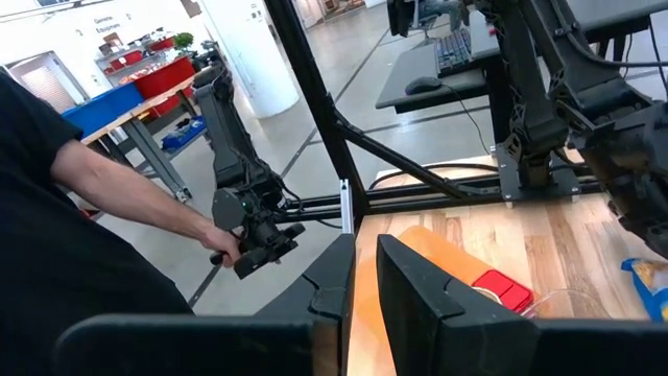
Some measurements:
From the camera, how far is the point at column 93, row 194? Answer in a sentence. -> It's roughly 57.4 centimeters from the lens.
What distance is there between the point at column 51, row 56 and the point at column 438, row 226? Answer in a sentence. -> That's roughly 560.3 centimeters.
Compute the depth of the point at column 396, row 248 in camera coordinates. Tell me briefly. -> Roughly 9.3 centimeters from the viewpoint.
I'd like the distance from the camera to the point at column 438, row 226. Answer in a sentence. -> That's 68.0 centimeters.
